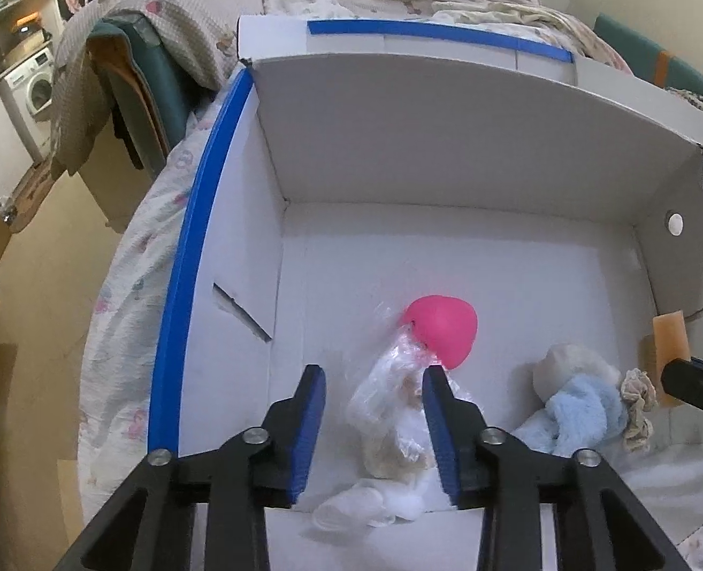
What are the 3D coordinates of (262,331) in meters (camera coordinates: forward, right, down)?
(0.187, -0.052, 0.027)

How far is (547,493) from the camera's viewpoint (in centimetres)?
5.8

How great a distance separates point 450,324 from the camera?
0.166 meters

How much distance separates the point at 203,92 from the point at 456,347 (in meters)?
0.528

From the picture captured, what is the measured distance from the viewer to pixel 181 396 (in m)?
0.088

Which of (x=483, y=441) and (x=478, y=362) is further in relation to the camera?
(x=478, y=362)

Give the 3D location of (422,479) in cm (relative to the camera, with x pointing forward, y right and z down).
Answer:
(15.7, 3.8, 10.8)

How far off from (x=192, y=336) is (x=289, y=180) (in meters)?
0.150

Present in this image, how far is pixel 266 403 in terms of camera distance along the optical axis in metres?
0.186

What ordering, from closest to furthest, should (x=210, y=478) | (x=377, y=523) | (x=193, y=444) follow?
(x=210, y=478) < (x=193, y=444) < (x=377, y=523)

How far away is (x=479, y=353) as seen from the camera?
0.195m

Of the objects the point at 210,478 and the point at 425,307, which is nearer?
the point at 210,478

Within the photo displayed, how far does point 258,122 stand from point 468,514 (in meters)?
0.257

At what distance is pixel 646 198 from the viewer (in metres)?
0.190

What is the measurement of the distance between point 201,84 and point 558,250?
1.668 feet

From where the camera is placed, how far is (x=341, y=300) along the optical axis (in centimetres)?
21.3

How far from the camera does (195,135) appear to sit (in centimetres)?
33.7

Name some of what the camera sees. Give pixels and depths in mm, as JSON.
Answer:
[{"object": "plastic bag", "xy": [396, 415], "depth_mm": 155}, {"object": "white box", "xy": [431, 153], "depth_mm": 191}]
